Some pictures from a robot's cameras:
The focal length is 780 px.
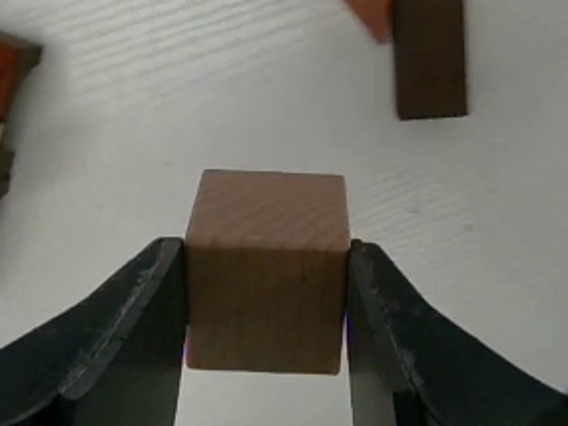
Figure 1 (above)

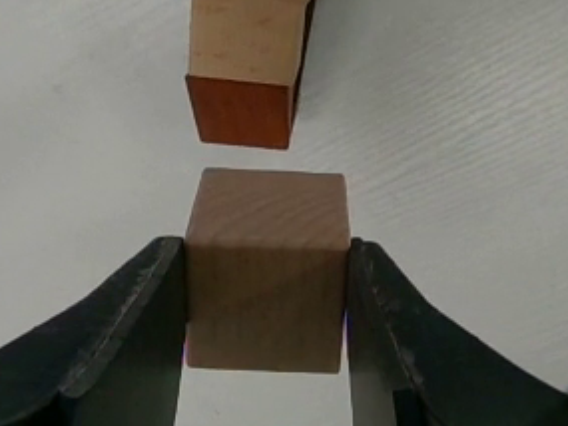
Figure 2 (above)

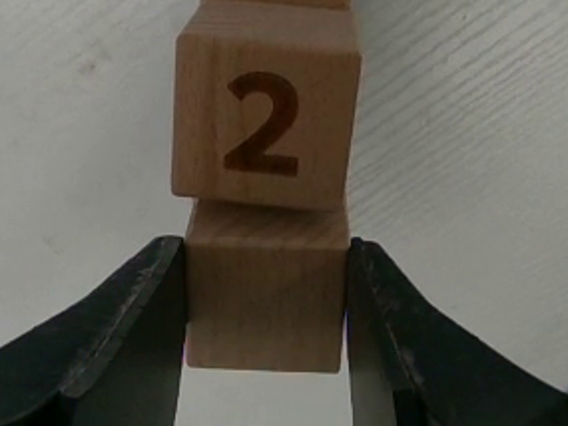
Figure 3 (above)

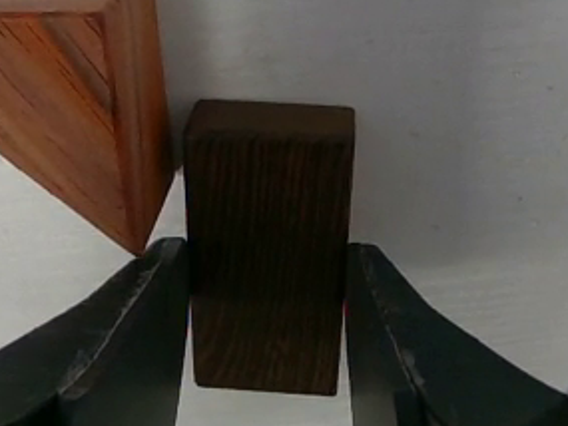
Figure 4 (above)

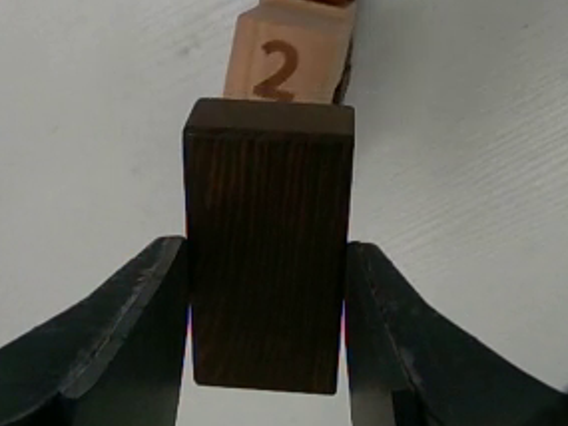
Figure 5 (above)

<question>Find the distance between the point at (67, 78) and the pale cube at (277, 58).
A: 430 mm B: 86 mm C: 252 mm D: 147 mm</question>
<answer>D</answer>
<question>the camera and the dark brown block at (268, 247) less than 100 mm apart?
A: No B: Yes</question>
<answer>A</answer>
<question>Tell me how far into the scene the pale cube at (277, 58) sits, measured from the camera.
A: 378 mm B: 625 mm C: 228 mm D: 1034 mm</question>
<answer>C</answer>
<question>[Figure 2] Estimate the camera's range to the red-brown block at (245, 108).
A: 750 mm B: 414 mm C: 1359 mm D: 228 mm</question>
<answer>D</answer>
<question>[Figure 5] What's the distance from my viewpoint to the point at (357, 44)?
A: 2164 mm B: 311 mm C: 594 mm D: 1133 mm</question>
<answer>B</answer>
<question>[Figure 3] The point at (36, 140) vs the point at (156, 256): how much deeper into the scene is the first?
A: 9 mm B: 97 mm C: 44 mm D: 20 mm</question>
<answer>B</answer>
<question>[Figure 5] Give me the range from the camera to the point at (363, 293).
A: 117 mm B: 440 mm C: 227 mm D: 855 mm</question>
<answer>A</answer>
